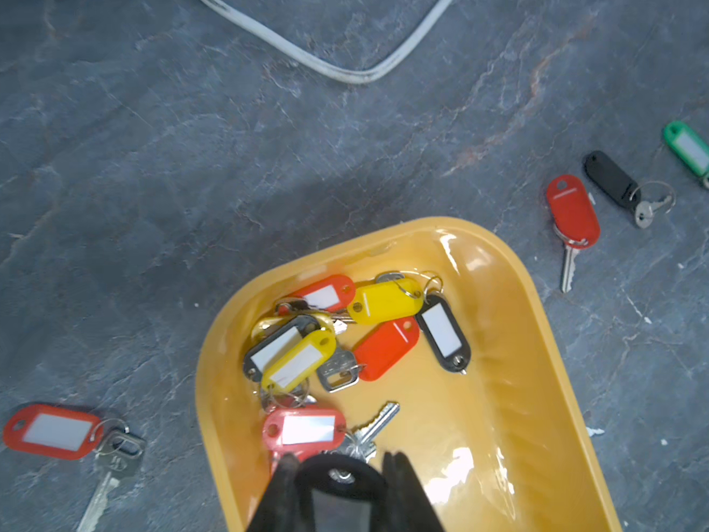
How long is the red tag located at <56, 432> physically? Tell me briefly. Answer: About 0.050 meters.
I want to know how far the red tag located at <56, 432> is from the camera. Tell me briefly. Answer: Roughly 0.192 meters.
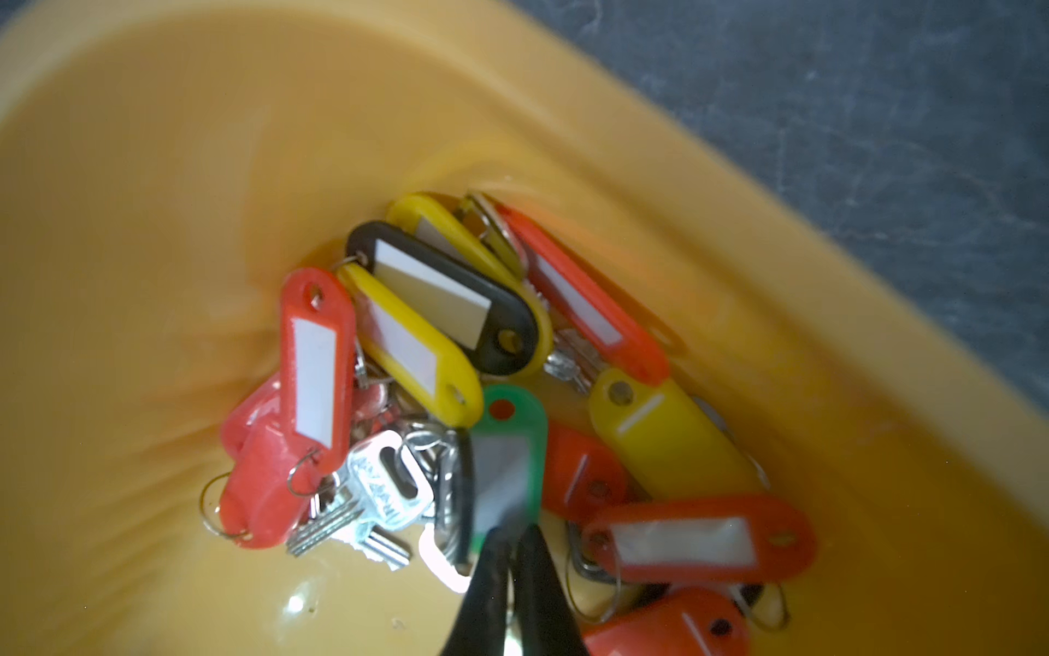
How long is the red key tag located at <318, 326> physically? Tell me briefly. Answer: About 0.049 meters.
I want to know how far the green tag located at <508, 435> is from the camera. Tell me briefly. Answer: Roughly 0.085 meters.
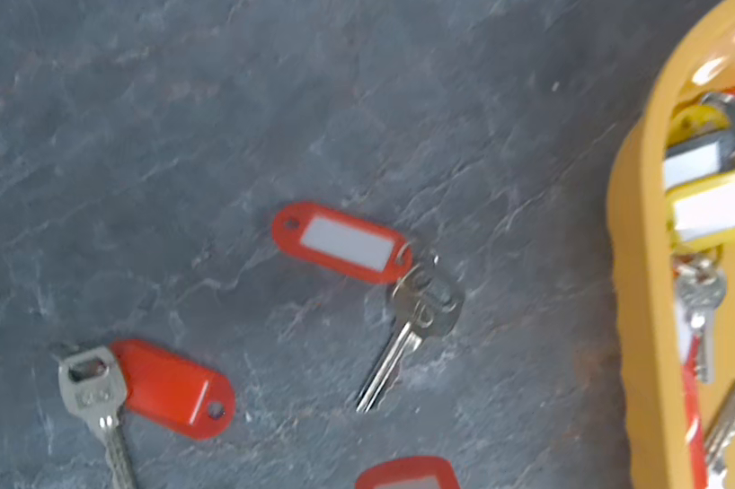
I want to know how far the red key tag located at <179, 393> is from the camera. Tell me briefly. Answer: Roughly 0.206 meters.
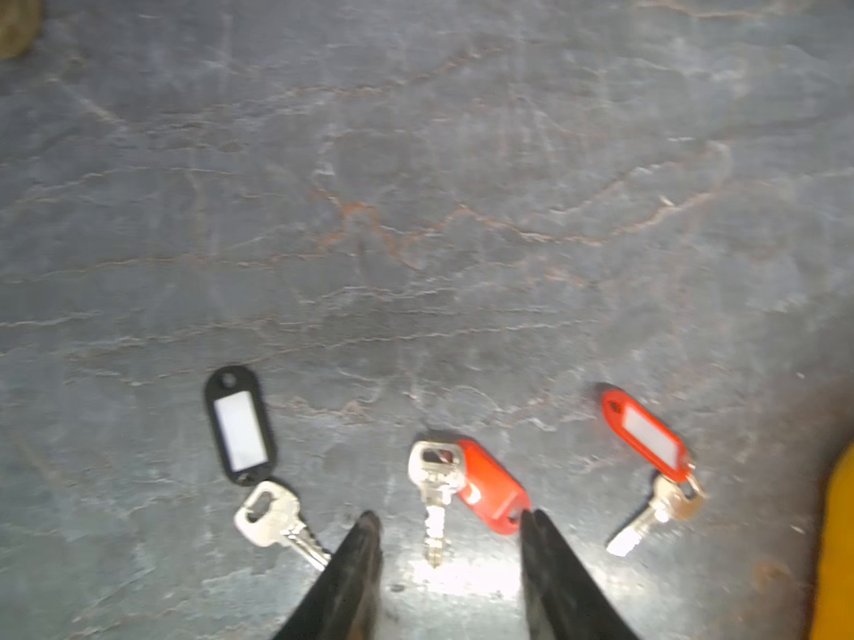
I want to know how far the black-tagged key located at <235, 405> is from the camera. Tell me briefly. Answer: Roughly 0.154 meters.
